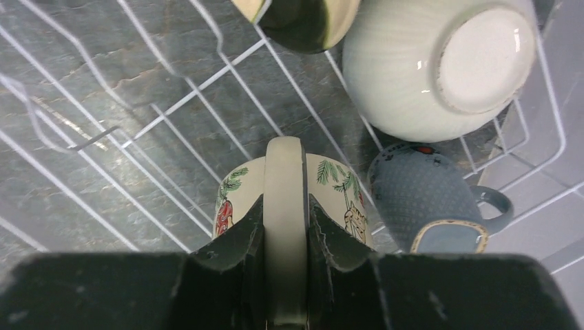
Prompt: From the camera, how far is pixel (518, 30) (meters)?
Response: 0.149 m

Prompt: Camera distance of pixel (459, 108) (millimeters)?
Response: 164 mm

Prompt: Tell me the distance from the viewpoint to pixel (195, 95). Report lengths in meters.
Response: 0.233 m

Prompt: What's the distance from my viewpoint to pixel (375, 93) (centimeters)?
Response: 18.2 cm

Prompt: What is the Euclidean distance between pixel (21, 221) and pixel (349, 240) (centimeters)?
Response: 30.8 cm

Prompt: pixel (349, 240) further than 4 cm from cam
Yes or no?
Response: yes

